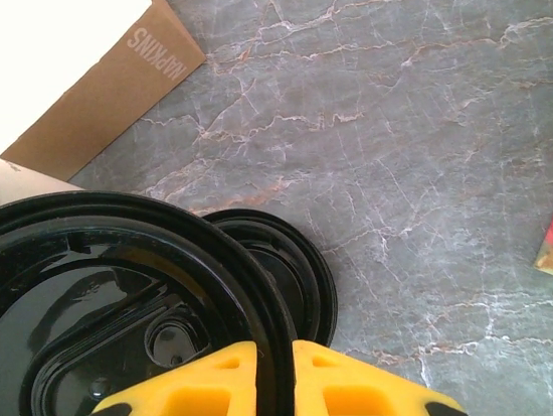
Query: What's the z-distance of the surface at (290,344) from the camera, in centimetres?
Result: About 9.1 centimetres.
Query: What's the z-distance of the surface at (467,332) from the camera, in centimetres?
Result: About 18.9 centimetres.
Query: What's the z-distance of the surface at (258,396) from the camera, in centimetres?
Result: About 9.0 centimetres.
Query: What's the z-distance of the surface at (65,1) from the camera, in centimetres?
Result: About 24.2 centimetres.
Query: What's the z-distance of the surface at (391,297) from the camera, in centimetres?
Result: About 20.0 centimetres.
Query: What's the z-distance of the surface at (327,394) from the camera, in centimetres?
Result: About 6.7 centimetres.
